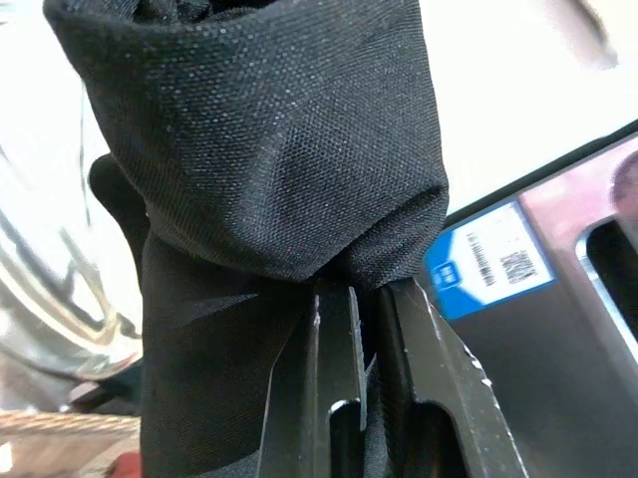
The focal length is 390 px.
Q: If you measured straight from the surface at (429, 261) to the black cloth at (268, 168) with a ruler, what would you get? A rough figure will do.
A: Just about 0.22 m.
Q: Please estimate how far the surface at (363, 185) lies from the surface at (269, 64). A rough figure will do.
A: They're about 0.03 m apart.
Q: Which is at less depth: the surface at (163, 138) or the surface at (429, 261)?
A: Looks like the surface at (163, 138).
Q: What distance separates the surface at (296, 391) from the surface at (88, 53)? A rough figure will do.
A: The distance is about 0.07 m.
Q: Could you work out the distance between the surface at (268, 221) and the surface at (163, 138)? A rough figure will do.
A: 0.03 m
